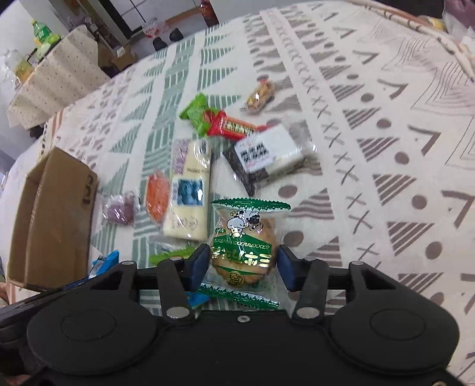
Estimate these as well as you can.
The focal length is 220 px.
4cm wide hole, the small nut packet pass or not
yes
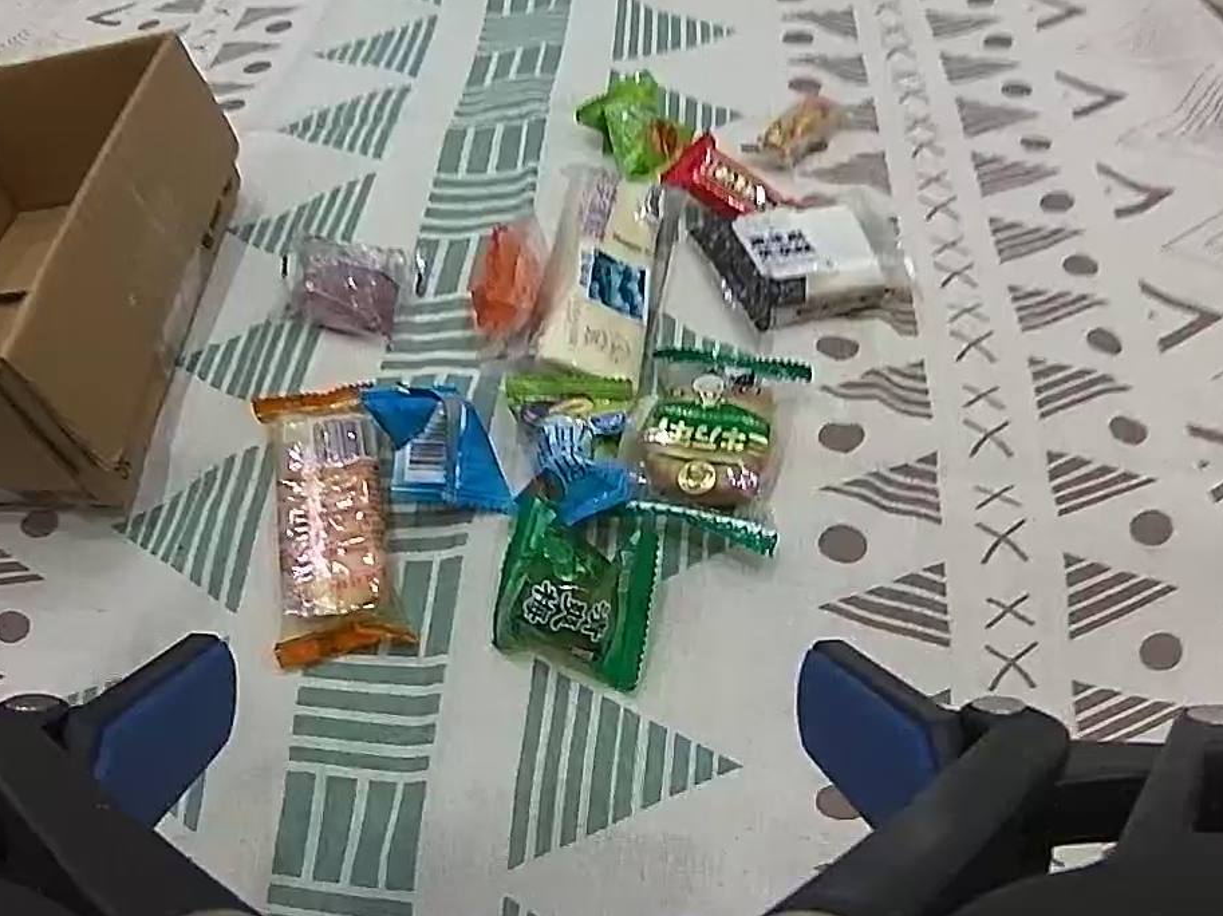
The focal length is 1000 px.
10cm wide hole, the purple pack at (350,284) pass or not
yes
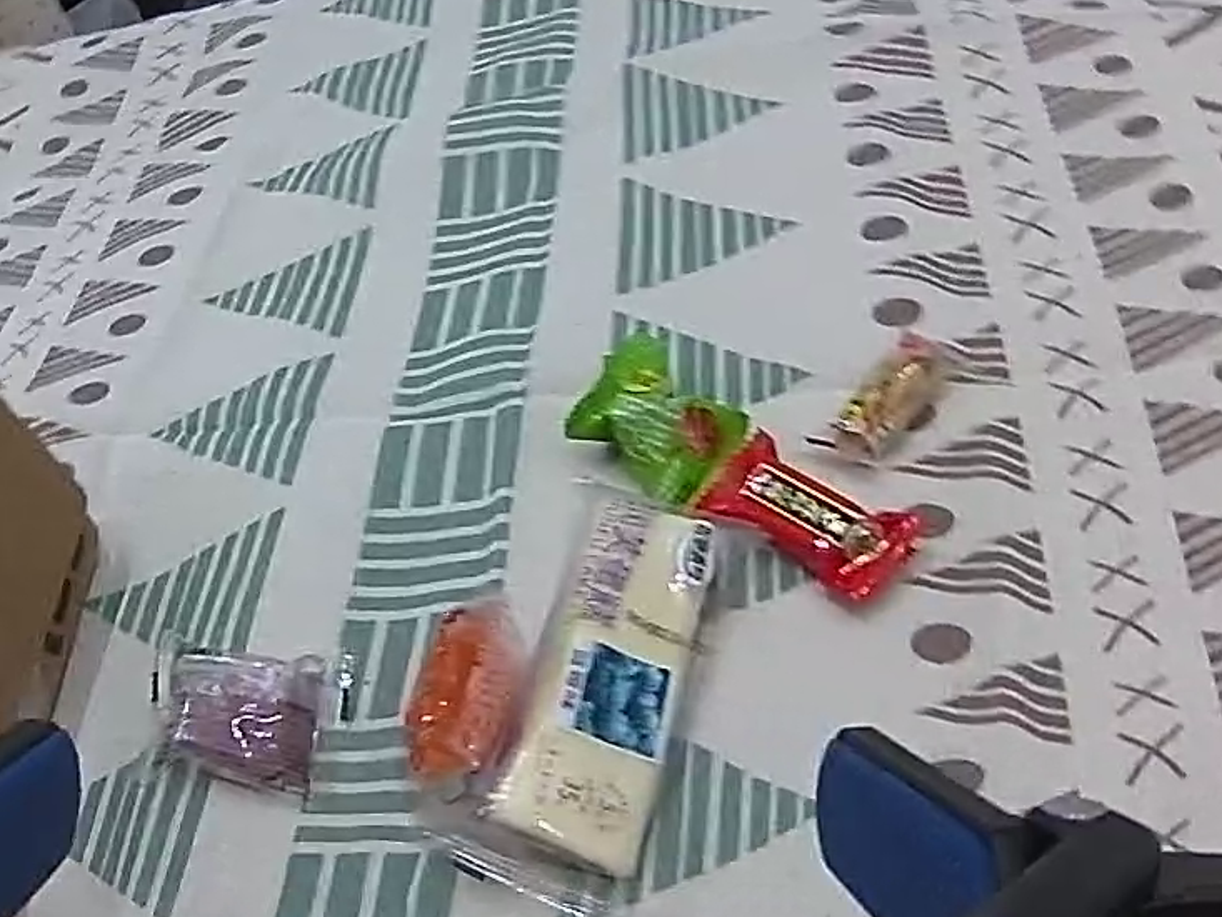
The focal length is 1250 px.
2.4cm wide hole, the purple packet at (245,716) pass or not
no
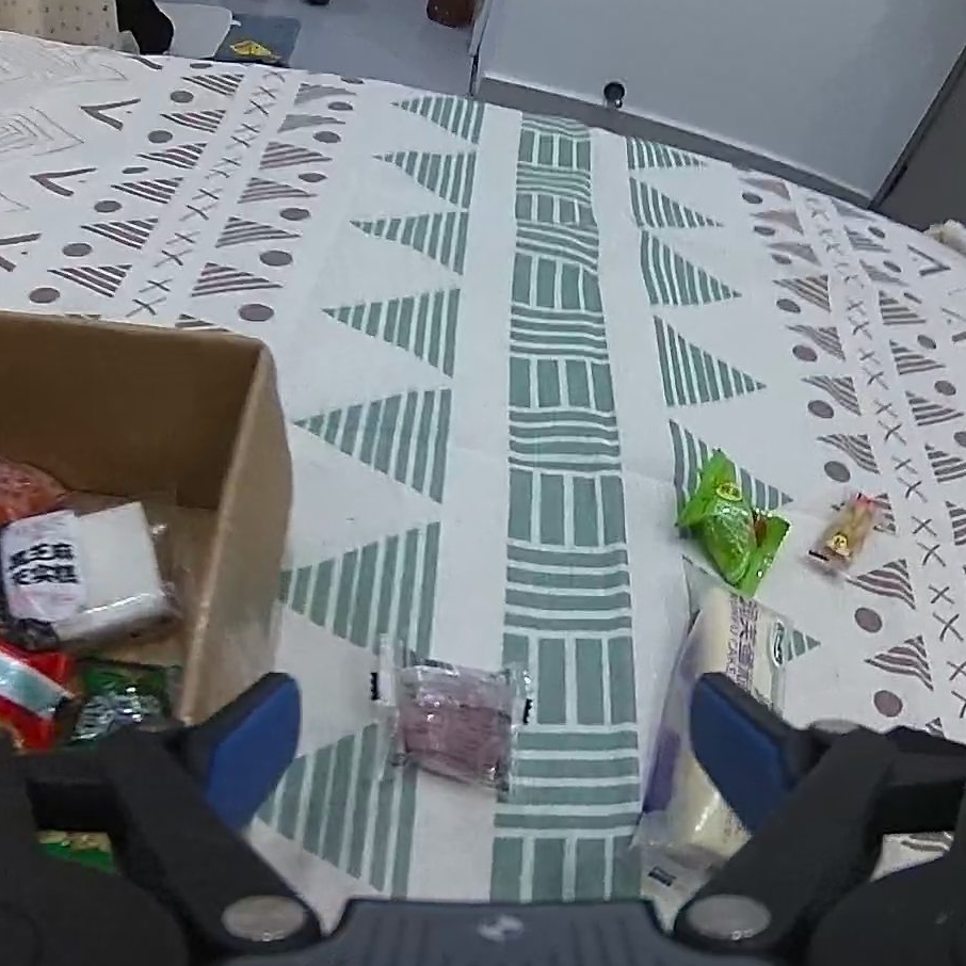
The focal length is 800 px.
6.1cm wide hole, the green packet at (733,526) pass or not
yes
